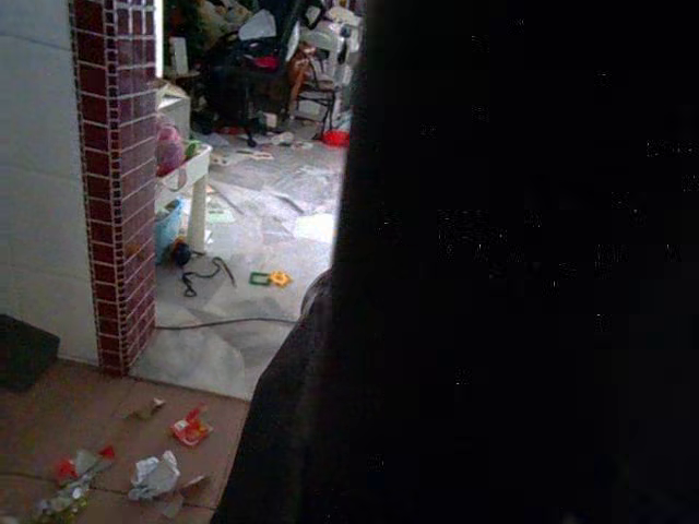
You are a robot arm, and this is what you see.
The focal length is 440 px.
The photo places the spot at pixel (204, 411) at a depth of 104.5 cm.
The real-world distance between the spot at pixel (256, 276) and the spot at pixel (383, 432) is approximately 154.5 cm.
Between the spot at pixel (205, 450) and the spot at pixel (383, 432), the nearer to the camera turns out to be the spot at pixel (383, 432).
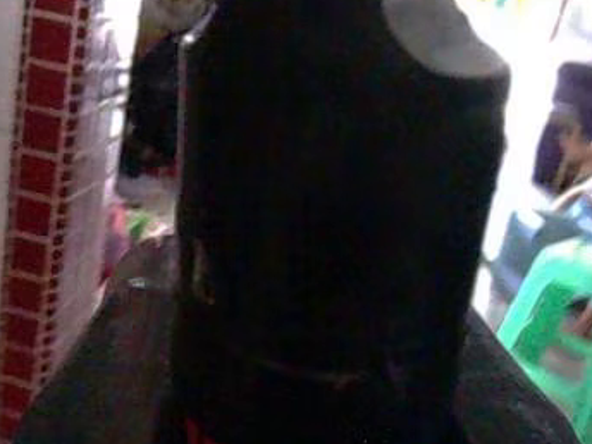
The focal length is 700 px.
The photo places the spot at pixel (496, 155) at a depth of 6.4 cm.
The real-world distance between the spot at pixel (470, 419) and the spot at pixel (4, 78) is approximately 74.4 cm.
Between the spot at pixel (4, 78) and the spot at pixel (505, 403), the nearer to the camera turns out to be the spot at pixel (505, 403).
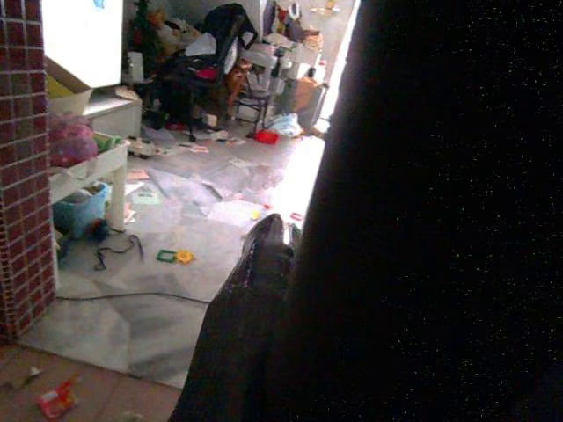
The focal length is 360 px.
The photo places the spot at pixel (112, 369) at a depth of 96.6 cm.
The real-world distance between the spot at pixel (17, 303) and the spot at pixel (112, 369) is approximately 29.7 cm.
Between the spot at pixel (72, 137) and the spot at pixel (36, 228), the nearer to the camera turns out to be the spot at pixel (36, 228).
